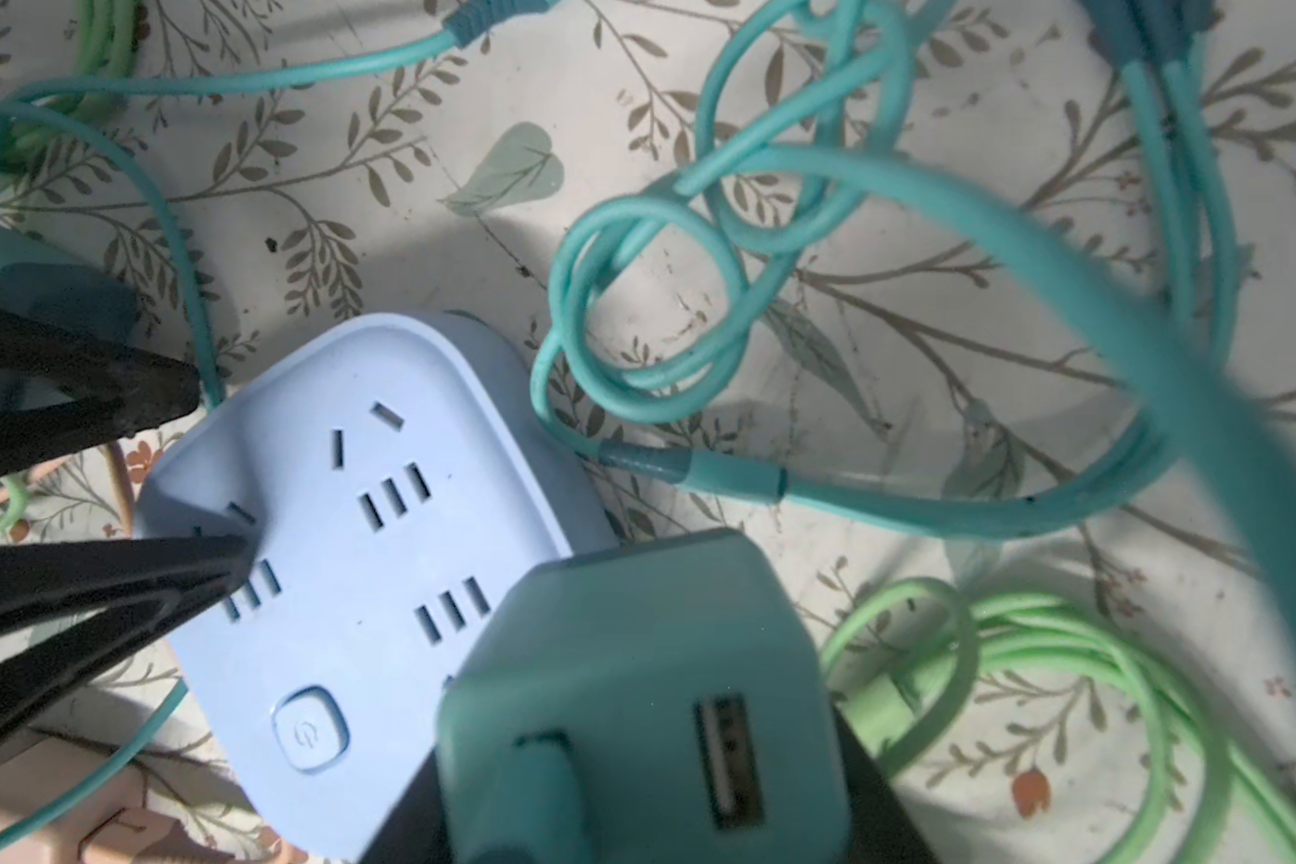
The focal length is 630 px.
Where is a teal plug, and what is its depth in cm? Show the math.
Pixel: (637, 741)
Opposite edges: (440, 773), (826, 692)
Size in the image = √((826 − 440)² + (773 − 692)²) = 394 px
Physical size ≈ 3.9 cm
Depth = focal length × physical size / size in the image = 630 × 3.9 / 394 = 6.2 cm
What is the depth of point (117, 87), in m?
0.165
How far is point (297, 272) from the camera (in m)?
0.166
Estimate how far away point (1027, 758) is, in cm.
13.8
